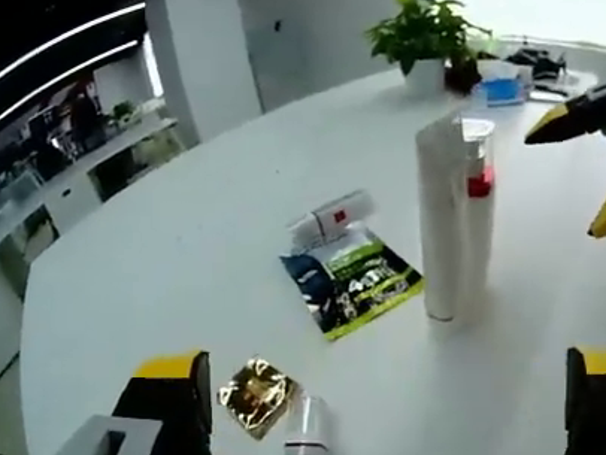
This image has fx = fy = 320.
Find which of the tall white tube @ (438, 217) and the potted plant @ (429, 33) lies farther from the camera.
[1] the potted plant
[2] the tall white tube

1

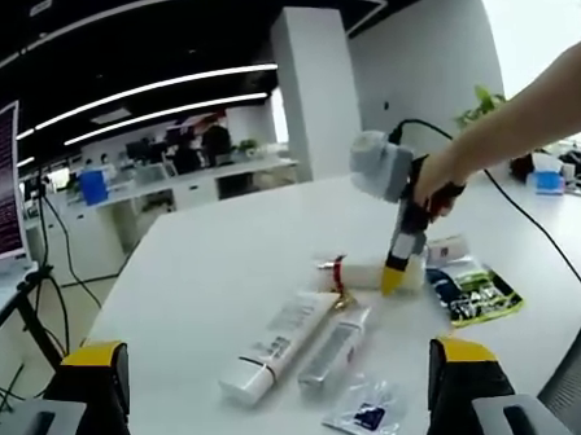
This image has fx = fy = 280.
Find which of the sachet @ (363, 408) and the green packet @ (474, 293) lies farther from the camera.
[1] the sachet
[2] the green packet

2

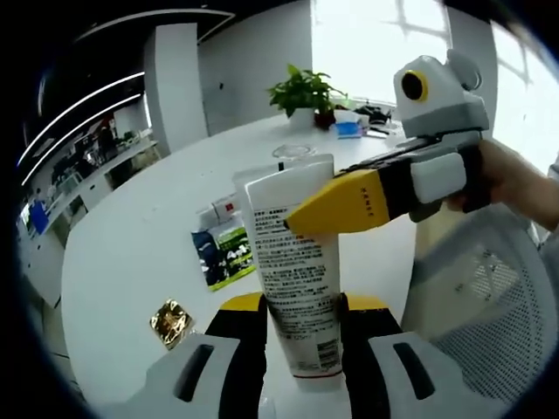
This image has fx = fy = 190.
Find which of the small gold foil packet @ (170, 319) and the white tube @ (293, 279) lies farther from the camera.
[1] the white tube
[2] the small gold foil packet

2

